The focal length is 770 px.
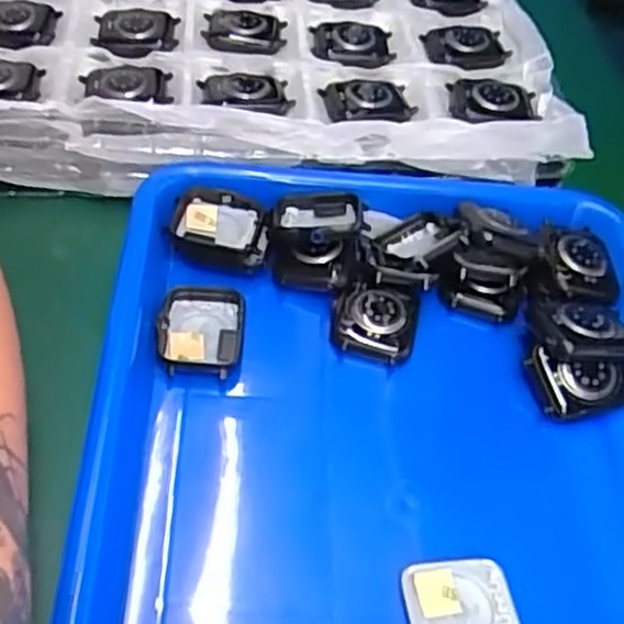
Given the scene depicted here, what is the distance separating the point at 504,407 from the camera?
35.5 centimetres

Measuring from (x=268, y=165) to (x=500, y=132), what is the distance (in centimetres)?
12.1

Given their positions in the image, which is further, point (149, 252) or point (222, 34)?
point (222, 34)

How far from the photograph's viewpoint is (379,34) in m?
0.457

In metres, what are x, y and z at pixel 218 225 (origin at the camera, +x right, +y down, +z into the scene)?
(-0.047, -0.043, 0.383)

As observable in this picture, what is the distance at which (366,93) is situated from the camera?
410mm

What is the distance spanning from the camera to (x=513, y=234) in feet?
1.207

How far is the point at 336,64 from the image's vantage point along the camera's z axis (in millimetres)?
434

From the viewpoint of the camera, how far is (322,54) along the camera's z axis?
0.441 m

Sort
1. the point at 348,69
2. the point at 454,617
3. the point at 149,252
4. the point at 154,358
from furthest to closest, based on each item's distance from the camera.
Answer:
the point at 348,69 → the point at 149,252 → the point at 154,358 → the point at 454,617

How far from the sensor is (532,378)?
1.164 ft

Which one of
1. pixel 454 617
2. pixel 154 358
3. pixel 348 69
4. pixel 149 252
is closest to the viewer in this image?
pixel 454 617

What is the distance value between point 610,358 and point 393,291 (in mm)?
97

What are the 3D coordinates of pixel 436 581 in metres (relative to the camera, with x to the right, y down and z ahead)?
(0.045, 0.099, 0.296)

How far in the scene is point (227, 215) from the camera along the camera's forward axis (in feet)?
1.263

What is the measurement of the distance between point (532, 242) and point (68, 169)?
0.757 feet

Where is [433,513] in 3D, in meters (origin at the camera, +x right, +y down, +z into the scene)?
(0.048, 0.080, 0.321)

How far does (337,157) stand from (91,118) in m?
0.126

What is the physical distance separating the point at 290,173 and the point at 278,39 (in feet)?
0.339

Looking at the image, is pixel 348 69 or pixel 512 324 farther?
pixel 348 69

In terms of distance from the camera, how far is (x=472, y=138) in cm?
40.0

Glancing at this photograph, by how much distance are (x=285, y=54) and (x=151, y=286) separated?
16.5 cm

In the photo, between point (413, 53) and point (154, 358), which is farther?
point (413, 53)
